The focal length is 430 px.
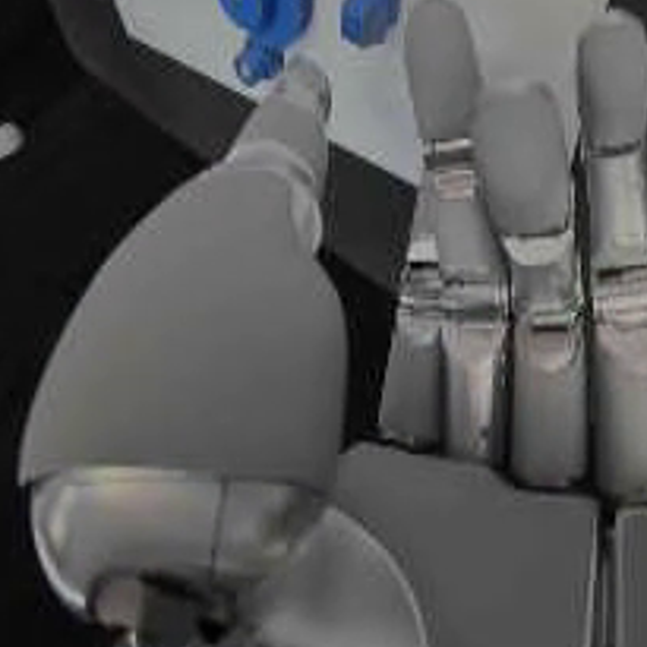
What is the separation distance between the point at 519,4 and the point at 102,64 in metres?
0.477

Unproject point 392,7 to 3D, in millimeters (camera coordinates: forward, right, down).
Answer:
(125, 22, -84)

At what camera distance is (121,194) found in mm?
724

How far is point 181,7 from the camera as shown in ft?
0.762

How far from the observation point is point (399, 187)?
0.681ft

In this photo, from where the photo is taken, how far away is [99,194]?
739 mm

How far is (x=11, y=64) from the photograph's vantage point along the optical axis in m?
0.815

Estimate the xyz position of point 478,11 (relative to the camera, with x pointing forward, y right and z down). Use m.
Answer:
(0.114, 0.049, -0.078)

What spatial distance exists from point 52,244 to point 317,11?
0.746 meters

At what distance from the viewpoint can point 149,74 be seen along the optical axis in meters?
0.343

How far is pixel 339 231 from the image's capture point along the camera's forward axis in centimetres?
27.8

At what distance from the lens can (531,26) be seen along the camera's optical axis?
0.346 ft

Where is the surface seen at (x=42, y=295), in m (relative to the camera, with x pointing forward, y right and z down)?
(0.667, -0.488, -0.018)

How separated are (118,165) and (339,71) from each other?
0.733m

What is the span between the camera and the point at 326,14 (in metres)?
0.157
